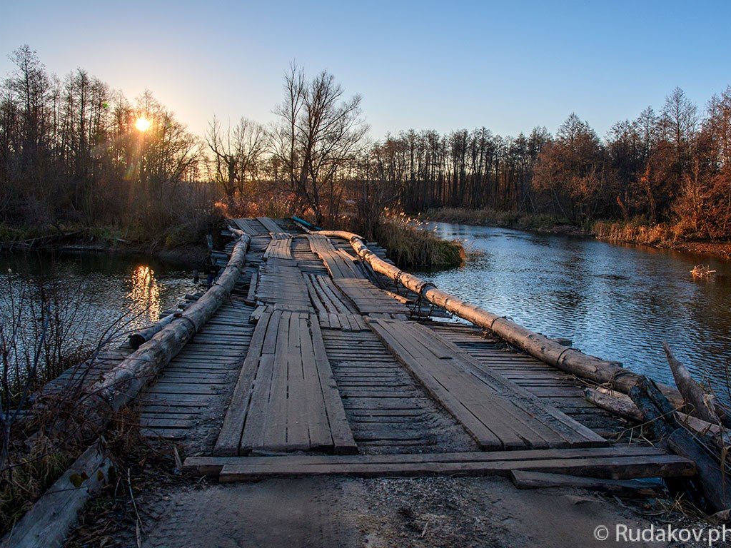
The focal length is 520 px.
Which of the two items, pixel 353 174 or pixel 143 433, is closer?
pixel 143 433

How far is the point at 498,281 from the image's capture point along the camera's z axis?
1669 cm

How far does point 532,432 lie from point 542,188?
4380 centimetres

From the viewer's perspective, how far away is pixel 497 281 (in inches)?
657

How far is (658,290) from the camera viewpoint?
15.5 metres

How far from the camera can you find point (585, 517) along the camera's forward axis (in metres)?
2.70

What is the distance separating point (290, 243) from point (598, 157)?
36.1 meters

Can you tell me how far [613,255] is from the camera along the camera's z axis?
24.6 meters

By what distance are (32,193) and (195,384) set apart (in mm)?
25304

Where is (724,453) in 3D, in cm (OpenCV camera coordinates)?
(203, 102, 286)

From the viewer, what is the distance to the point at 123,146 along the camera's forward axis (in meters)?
29.8

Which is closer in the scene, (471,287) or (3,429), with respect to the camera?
(3,429)

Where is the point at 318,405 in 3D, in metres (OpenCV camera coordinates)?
(-0.35, 0.98, 3.88)

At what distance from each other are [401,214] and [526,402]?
18754 mm

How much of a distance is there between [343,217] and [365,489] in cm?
1843

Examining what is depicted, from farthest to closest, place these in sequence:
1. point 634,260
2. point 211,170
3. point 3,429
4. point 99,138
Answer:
point 211,170, point 99,138, point 634,260, point 3,429

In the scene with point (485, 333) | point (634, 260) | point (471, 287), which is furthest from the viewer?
point (634, 260)

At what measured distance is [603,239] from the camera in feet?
111

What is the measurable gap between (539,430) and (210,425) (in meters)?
2.29

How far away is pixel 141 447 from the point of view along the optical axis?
3.18 meters

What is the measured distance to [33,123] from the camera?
27.6 metres

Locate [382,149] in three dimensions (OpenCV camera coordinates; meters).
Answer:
(1.00, -7.28, 30.30)

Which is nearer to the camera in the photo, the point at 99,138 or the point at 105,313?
the point at 105,313
